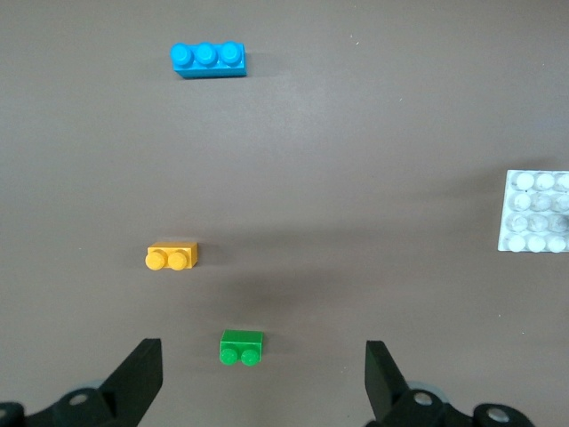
(1) the green brick how wide
Solution: Probably around 4.3 cm.
